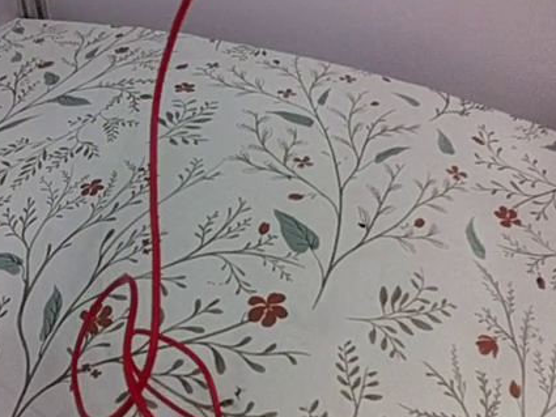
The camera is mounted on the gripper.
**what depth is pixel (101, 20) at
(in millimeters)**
502 mm

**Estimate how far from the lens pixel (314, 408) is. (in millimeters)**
161 mm

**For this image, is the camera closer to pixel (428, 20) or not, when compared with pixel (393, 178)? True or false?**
False

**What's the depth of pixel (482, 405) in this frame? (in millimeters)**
163 mm

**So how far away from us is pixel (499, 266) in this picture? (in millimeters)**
222 mm

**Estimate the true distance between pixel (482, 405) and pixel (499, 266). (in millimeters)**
85 mm

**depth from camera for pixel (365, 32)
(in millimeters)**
411 mm

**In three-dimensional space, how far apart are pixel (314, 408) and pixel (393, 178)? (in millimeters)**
154 mm

